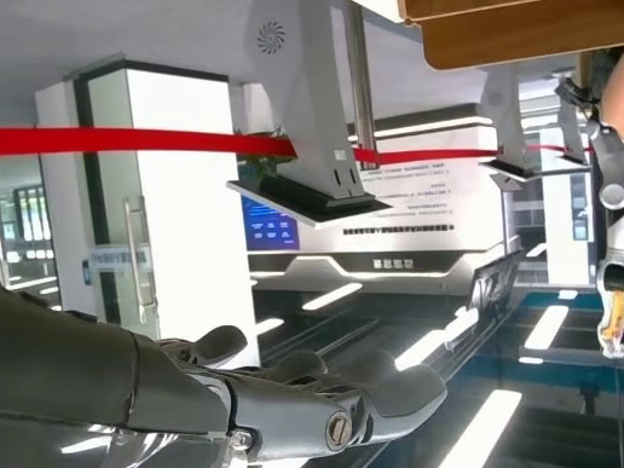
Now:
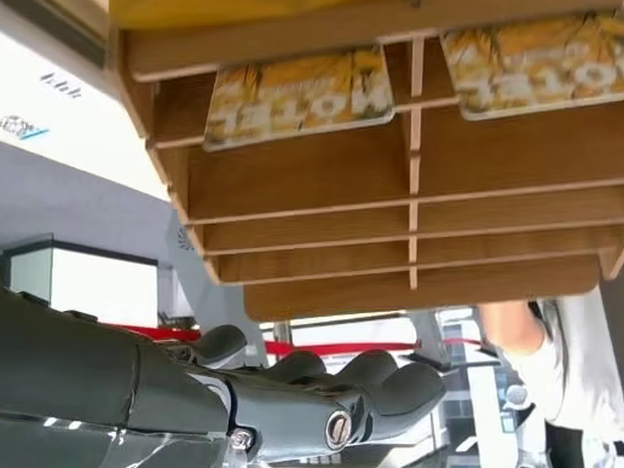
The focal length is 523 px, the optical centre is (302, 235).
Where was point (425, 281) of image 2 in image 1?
out of view
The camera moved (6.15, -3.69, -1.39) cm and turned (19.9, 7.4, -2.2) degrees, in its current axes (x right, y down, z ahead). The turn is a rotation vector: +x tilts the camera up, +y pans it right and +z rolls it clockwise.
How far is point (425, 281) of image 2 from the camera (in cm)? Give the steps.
Same point in image 1: out of view, so can't triangulate
Depth by eye: about 28.3 cm
